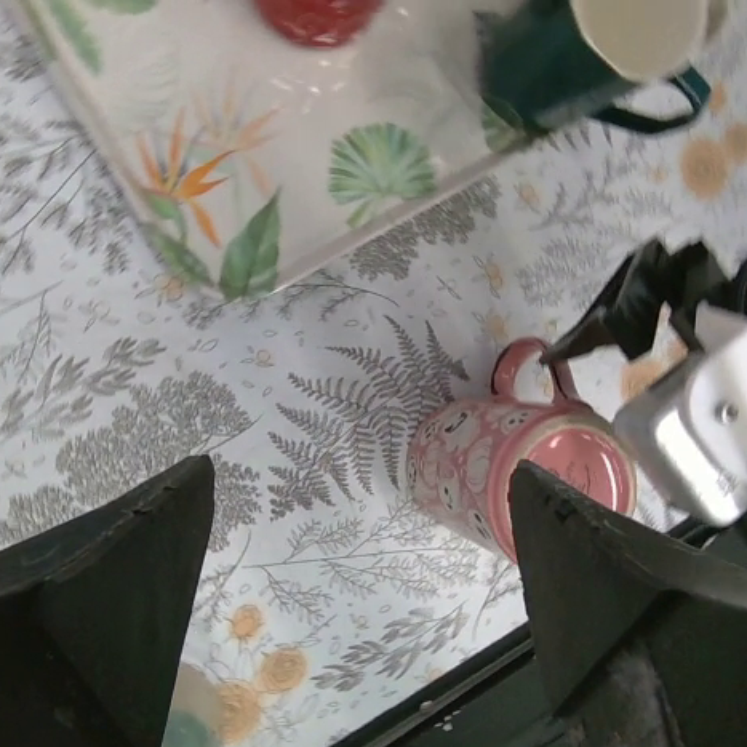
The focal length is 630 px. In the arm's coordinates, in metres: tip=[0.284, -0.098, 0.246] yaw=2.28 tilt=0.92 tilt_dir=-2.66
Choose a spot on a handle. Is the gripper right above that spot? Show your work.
Handle: pixel (695, 88)
Spot straight below the gripper: (246, 427)
Error right in the image ≈ 0.225 m
Error up in the image ≈ 0.189 m
Image right, in the arm's axes = (cos(yaw), sin(yaw)) = (cos(2.28), sin(2.28)) = (-0.651, 0.759)
Image up, in the arm's axes = (-sin(yaw), cos(yaw)) = (-0.759, -0.651)
Move = error right * image right + error up * image up = 0.225 * (-0.651, 0.759) + 0.189 * (-0.759, -0.651) = (-0.290, 0.048) m
Goal = tip + move = (0.284, -0.098) + (-0.290, 0.048) = (-0.006, -0.050) m
Distance to move = sqrt((-0.290)^2 + 0.048^2) = 0.294 m
Lined up (within 0.02 m)? 0.294 >= 0.02, so no
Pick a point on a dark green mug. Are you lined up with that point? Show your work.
Dark green mug: pixel (546, 79)
Spot straight below the gripper: (246, 427)
Error right in the image ≈ 0.149 m
Error up in the image ≈ 0.195 m
Image right, in the arm's axes = (cos(yaw), sin(yaw)) = (cos(2.28), sin(2.28)) = (-0.651, 0.759)
Image up, in the arm's axes = (-sin(yaw), cos(yaw)) = (-0.759, -0.651)
Move = error right * image right + error up * image up = 0.149 * (-0.651, 0.759) + 0.195 * (-0.759, -0.651) = (-0.245, -0.014) m
Goal = tip + move = (0.284, -0.098) + (-0.245, -0.014) = (0.039, -0.112) m
Distance to move = sqrt((-0.245)^2 + (-0.014)^2) = 0.245 m
Lined up (within 0.02 m)? 0.245 >= 0.02, so no
